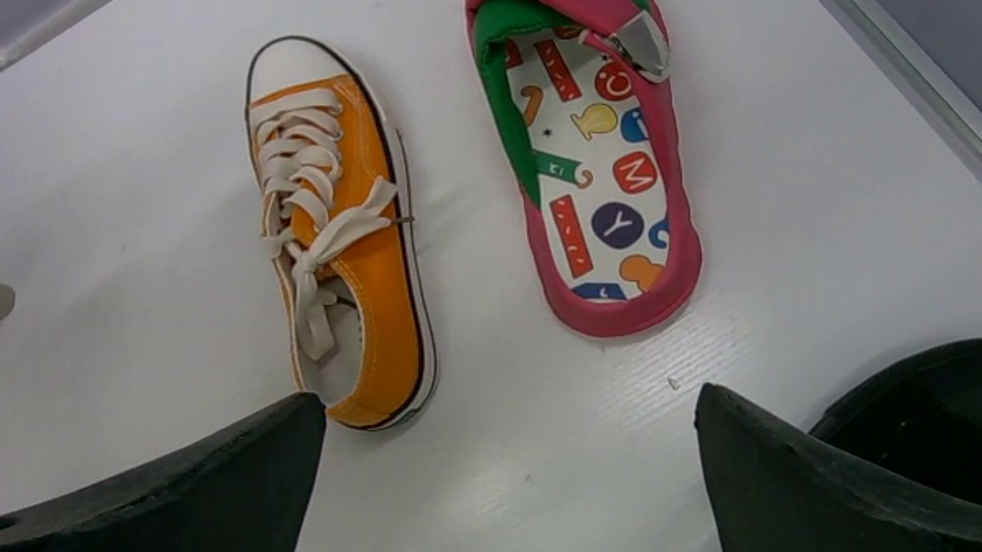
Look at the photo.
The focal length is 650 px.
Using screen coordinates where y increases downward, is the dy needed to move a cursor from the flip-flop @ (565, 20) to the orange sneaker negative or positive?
Positive

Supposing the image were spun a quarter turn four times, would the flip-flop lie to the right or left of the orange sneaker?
Right

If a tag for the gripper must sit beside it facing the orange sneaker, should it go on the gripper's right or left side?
Left

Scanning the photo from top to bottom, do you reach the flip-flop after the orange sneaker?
No

